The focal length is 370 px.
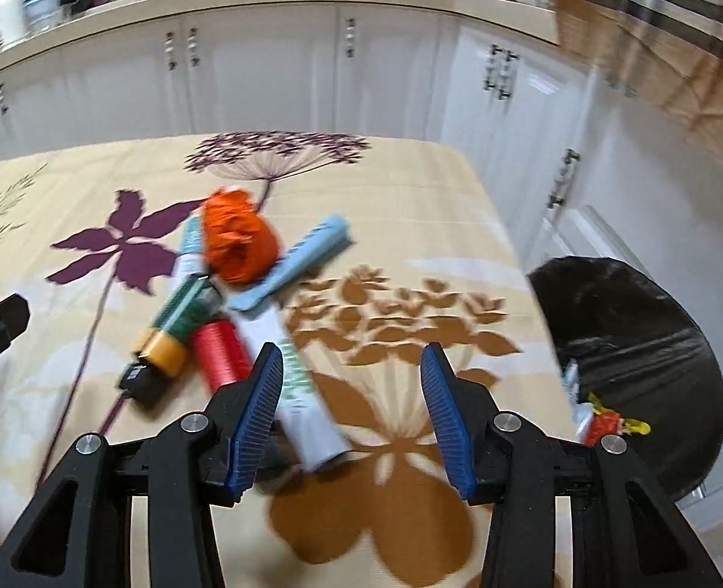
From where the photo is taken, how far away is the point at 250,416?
0.276 ft

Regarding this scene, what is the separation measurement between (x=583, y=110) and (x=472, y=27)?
495 mm

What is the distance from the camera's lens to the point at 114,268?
0.201 metres

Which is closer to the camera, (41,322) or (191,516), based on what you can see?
(191,516)

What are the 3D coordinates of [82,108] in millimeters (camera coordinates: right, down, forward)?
(-880, -559, 802)

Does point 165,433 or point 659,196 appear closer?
point 165,433

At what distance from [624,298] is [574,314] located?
68 mm

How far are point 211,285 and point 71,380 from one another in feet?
0.321

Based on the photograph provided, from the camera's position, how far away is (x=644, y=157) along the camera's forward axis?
0.377 m

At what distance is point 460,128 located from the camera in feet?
3.141

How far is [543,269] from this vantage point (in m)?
0.338

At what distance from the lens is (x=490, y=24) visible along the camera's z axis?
2.202ft

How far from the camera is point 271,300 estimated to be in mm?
189

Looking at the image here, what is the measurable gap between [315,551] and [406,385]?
8.4 cm

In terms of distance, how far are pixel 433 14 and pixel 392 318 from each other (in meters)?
1.017

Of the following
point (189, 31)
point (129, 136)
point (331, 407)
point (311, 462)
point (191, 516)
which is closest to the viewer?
point (191, 516)

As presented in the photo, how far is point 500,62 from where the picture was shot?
0.659 m

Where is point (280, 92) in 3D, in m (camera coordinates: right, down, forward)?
(-0.234, -0.577, 0.932)

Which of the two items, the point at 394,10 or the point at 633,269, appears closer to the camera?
the point at 633,269

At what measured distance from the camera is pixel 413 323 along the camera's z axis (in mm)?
188

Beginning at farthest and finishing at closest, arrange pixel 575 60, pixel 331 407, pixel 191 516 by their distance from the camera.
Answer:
pixel 575 60
pixel 331 407
pixel 191 516

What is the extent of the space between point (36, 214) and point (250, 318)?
263 millimetres

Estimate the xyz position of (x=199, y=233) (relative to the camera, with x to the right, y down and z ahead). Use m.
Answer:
(-0.099, -0.036, 0.209)
